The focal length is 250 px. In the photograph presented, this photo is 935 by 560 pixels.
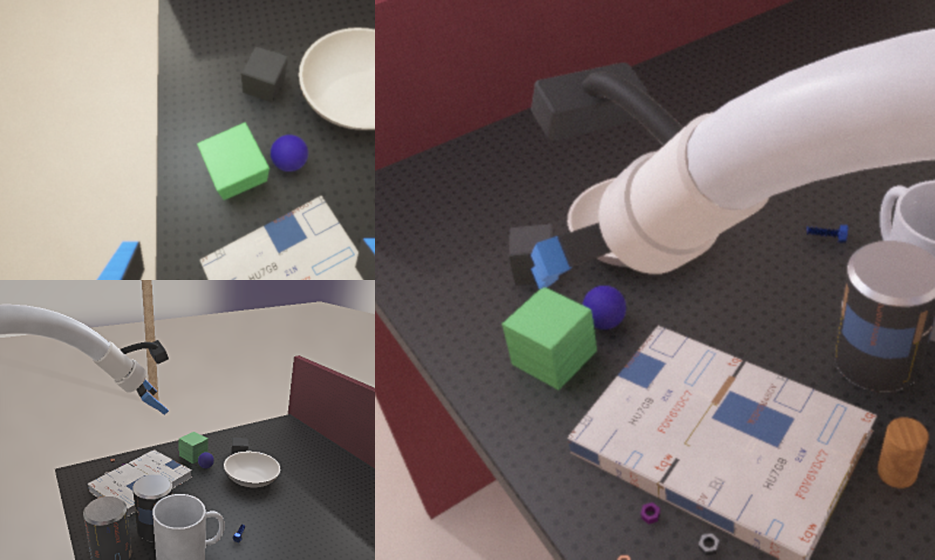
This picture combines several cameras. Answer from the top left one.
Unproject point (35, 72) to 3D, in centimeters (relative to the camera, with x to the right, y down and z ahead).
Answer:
(-77.1, -34.2, 144.5)

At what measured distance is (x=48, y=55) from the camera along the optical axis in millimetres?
1471

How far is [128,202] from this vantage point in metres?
1.028

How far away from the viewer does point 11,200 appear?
116.7 cm

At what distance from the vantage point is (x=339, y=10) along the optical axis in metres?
0.338

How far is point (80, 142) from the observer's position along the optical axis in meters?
1.200

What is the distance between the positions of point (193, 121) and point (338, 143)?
0.177 meters

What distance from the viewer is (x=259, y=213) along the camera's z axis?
0.261 metres

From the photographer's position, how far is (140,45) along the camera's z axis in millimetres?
1345

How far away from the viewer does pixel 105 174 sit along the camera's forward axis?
110.4 cm

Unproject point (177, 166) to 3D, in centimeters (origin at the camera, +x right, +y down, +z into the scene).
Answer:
(-1.0, 3.3, 30.8)

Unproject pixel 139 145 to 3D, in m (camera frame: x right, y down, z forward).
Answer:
(-0.198, 0.026, 1.119)

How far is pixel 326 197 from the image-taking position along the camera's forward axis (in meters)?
0.249

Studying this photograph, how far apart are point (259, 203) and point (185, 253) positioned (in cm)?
9.8
